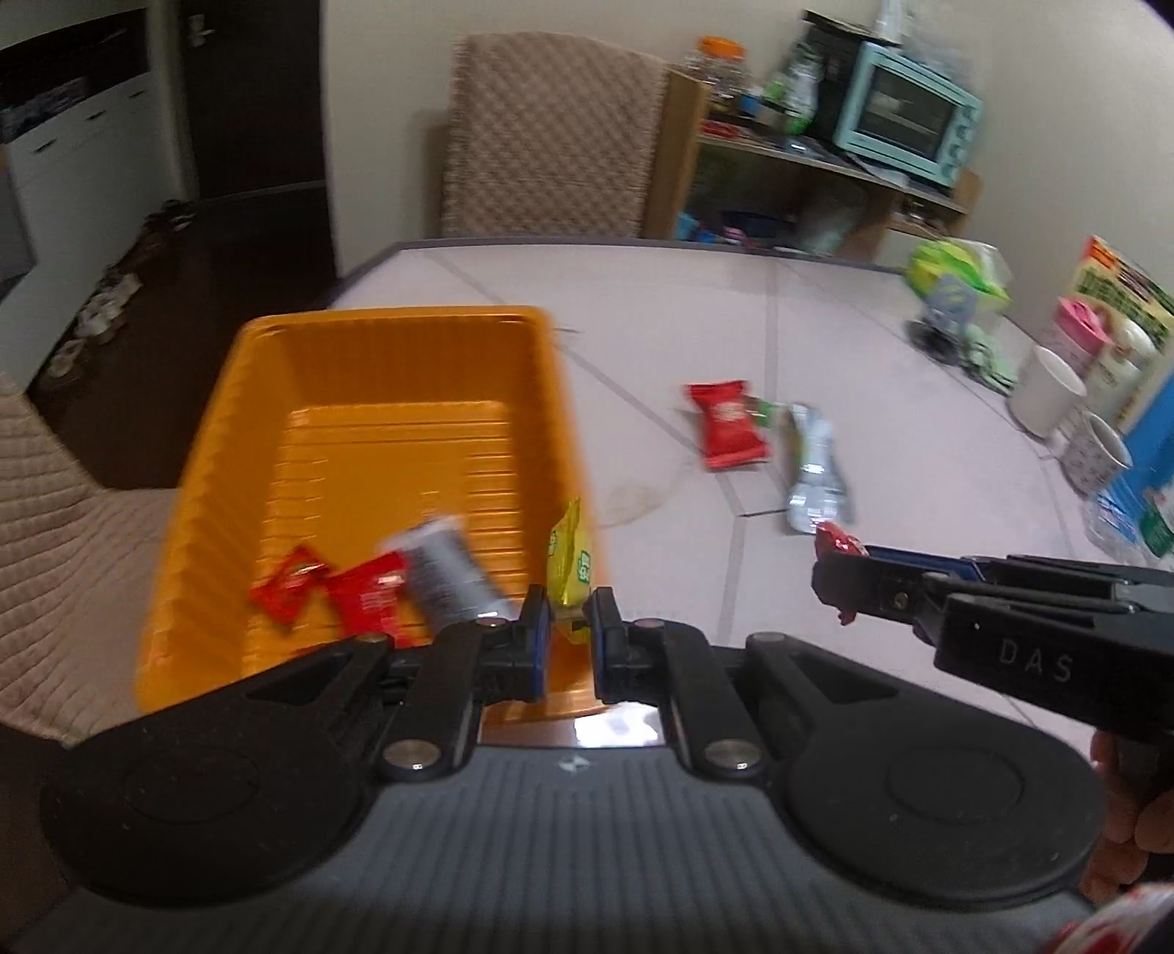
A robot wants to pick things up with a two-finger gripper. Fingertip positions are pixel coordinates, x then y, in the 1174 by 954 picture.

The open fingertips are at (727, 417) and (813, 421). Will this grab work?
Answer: No

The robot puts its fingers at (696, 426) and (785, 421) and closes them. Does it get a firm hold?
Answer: No

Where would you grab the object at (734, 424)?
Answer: [[665, 415], [759, 415]]

